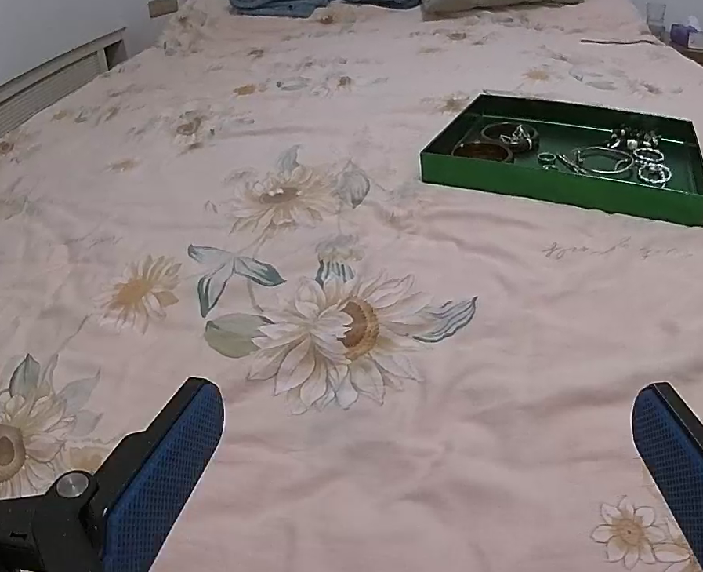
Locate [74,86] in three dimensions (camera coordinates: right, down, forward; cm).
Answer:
(-129.2, -83.9, 178.7)

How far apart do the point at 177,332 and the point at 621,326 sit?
1.085ft

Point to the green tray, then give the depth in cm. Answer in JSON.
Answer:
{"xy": [562, 191], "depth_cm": 42.9}

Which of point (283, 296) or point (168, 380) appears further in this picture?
point (283, 296)

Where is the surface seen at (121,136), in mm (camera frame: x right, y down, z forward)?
(-441, -263, 802)

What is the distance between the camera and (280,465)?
268 mm

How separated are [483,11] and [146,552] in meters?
1.560

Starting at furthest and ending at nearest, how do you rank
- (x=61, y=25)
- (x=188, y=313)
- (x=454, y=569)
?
1. (x=61, y=25)
2. (x=188, y=313)
3. (x=454, y=569)

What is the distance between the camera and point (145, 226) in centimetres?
50.4

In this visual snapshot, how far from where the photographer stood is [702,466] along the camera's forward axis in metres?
0.068

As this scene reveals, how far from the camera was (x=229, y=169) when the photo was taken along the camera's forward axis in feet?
1.955

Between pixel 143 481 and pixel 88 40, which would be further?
pixel 88 40

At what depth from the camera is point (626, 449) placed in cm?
23.3

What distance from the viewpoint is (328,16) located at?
1443mm

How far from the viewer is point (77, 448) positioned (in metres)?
0.279

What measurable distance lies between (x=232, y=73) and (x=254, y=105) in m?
0.347

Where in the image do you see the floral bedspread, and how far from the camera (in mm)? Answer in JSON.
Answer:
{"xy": [385, 490], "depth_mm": 249}

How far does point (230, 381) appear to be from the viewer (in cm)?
31.6

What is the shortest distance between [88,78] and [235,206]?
1961mm
